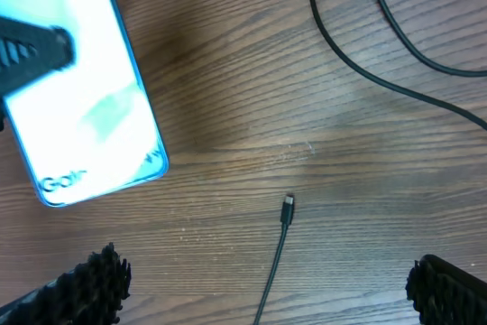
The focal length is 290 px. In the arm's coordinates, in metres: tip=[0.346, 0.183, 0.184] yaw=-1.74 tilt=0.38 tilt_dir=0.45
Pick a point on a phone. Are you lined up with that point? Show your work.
Phone: at (81, 116)
Going straight down, the gripper lands at: (322, 174)
Error right in the image ≈ -0.121 m
Error up in the image ≈ 0.051 m
Image right, in the arm's axes = (cos(yaw), sin(yaw)) = (cos(-1.74), sin(-1.74)) = (-0.168, -0.986)
Image up, in the arm's axes = (-sin(yaw), cos(yaw)) = (0.986, -0.168)
Move = error right × image right + error up × image up = -0.121 × (-0.168, -0.986) + 0.051 × (0.986, -0.168) = (0.071, 0.111) m
Goal = tip + move = (0.346, 0.183) + (0.071, 0.111) = (0.417, 0.294) m
Distance to move = √(0.071² + 0.111²) = 0.132 m
Lined up (within 0.02 m)? 0.132 ≥ 0.02, so no
